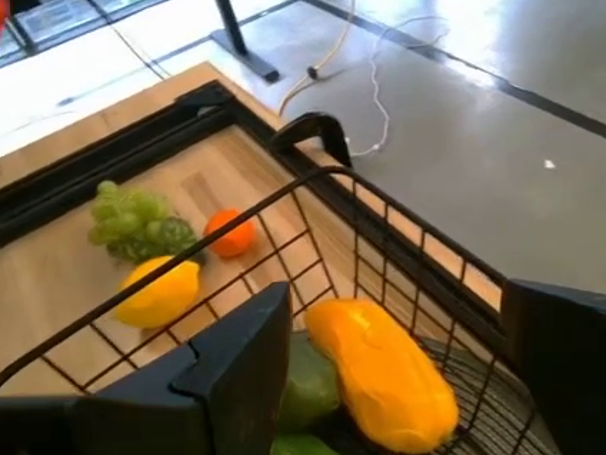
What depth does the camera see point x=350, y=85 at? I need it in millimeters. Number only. 2194
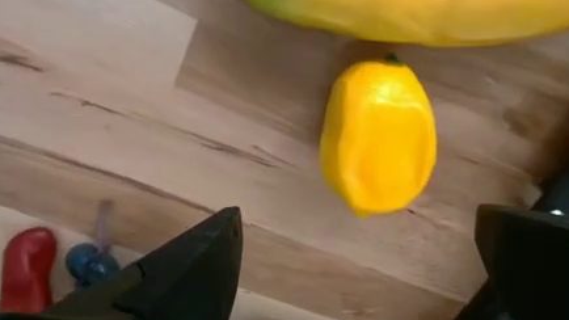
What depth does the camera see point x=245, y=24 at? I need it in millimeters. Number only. 185
